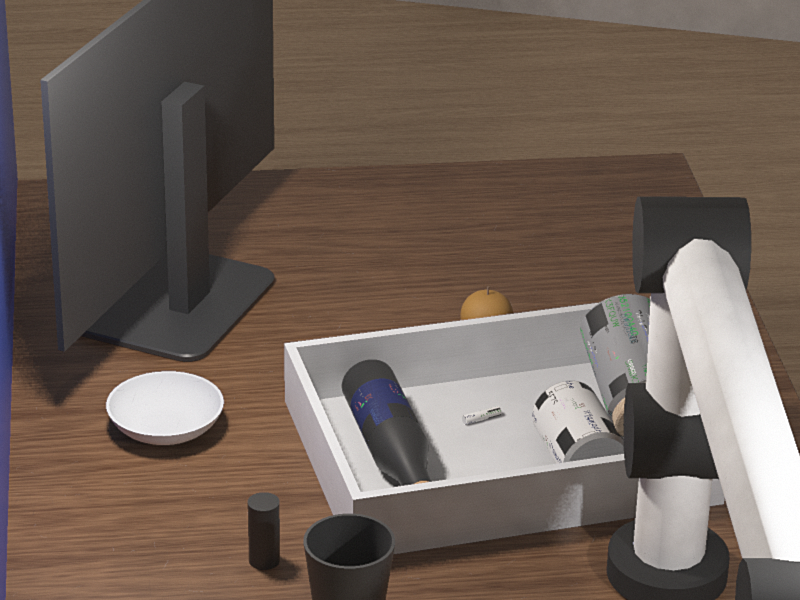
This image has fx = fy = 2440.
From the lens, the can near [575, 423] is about 2.5 m away.
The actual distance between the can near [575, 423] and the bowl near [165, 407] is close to 0.5 m.
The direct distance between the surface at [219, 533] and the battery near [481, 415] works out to 0.3 m.
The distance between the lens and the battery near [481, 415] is 2.7 m.
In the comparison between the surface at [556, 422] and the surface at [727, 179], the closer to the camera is the surface at [556, 422].
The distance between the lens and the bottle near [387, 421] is 2.6 m.
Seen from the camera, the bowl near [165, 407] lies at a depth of 2.7 m.
